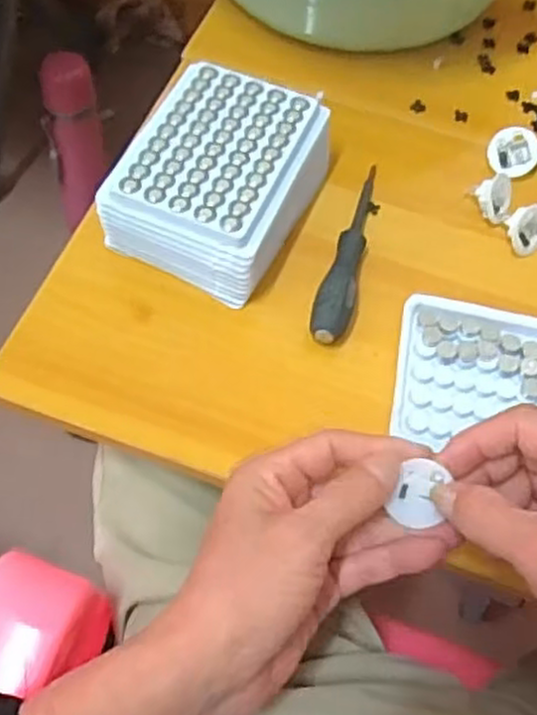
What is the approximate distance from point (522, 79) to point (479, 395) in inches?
10.60

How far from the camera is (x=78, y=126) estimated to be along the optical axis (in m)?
0.834

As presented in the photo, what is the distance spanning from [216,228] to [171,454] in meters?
0.122

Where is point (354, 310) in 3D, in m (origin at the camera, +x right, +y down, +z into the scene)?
(0.051, -0.028, 0.446)

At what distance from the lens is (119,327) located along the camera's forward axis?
429 mm

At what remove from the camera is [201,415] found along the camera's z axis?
408 millimetres

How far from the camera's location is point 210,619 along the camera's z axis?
30.0 centimetres

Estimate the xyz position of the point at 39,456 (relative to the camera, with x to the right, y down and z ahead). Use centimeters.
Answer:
(-28.4, 12.2, 92.6)

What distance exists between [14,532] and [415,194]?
59.9cm

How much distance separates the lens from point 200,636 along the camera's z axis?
0.298 meters

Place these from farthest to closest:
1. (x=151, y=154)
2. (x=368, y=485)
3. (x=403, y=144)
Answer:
(x=403, y=144)
(x=151, y=154)
(x=368, y=485)

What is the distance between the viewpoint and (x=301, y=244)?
464mm

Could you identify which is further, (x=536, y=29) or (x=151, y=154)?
(x=536, y=29)

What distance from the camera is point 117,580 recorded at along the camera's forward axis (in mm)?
408

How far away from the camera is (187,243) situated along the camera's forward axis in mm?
409

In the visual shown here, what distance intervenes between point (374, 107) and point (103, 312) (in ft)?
0.798

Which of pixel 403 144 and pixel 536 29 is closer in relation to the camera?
pixel 403 144

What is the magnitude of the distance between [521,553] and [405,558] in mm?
64

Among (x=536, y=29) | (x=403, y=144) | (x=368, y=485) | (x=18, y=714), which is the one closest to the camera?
(x=18, y=714)

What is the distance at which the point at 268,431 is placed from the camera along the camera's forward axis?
0.407 m

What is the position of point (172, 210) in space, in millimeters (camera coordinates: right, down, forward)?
(-52, -80, 402)

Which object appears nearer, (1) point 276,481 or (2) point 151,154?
(1) point 276,481

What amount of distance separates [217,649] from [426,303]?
8.87 inches
